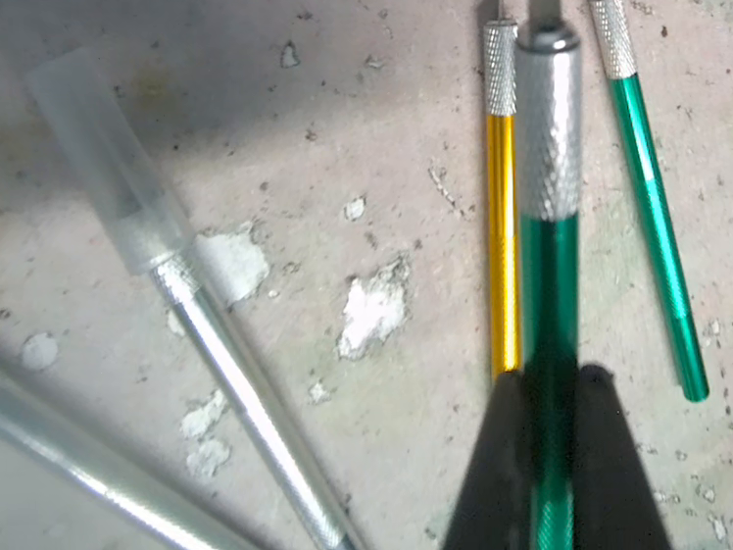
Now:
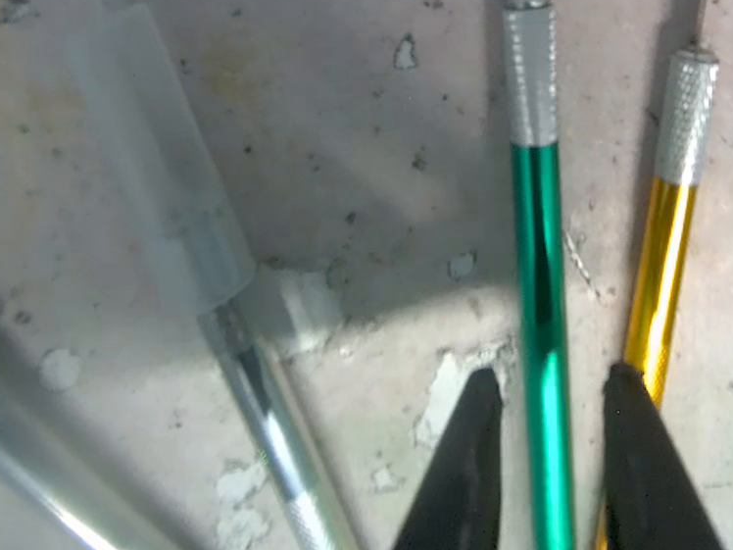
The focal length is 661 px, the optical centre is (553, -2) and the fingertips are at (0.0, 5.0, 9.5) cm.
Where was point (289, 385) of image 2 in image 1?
[234, 327]
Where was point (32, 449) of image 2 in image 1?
[27, 413]
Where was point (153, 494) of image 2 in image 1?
[130, 441]
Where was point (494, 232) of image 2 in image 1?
[376, 179]
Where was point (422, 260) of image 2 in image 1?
[324, 210]
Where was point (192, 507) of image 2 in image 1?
[163, 447]
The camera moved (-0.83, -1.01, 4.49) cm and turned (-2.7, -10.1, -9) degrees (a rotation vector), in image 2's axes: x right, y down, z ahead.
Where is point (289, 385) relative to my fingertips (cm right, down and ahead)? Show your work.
Match in image 1: (234, 327)
Lens distortion: small
With the camera's turn undone = (234, 327) rotated by (2.7, 10.1, 9) degrees = (332, 228)
Shift in y = 228 - 385 = -157 px
Pixels from centre = 228 - (-2) = 230 px
Depth = (focal length * move down - pixels from centre * move ahead) / shift = (661 * (-1.01) - 230 * 4.49) / (-157) = (-667.61 - 1032.7) / (-157) = -1700.31 / (-157) = 10.8 cm
Right of the camera ≈ -4.3 cm
Down from the camera ≈ 5.9 cm
Offset = (right, down, depth) - fingertips = (-4.3, 5.9, 10.8) - (0.0, 5.0, 9.5) = (-4.3, 0.9, 1.3) cm
Between the fingers? maybe
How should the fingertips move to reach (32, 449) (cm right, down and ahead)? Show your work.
Match in image 1: (27, 413)
Lens distortion: small
With the camera's turn undone = (27, 413) rotated by (2.7, 10.1, 9) degrees = (159, 260)
Shift in y = 260 - 449 = -189 px
Pixels from centre = 260 - (-2) = 262 px
Depth = (focal length * move down - pixels from centre * move ahead) / shift = (661 * (-1.01) - 262 * 4.49) / (-189) = (-667.61 - 1176.38) / (-189) = -1843.99 / (-189) = 9.8 cm
Right of the camera ≈ -7.7 cm
Down from the camera ≈ 6.2 cm
Offset = (right, down, depth) - fingertips = (-7.7, 6.2, 9.8) - (0.0, 5.0, 9.5) = (-7.7, 1.2, 0.3) cm
Between the fingers? no
